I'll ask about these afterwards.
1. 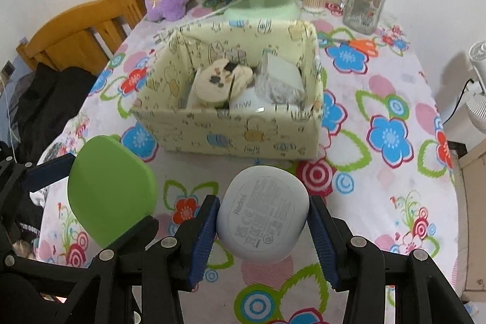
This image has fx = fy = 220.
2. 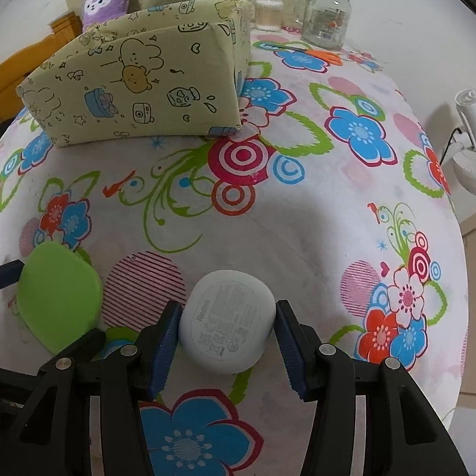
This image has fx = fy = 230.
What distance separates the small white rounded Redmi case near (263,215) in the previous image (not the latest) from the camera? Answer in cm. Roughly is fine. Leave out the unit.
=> 10
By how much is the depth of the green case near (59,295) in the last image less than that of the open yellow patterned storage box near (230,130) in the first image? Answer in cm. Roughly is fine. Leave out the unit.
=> 8
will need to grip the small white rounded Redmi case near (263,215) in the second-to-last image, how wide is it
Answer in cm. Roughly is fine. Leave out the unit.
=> 4
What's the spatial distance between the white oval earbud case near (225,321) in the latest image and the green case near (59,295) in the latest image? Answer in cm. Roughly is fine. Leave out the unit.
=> 12
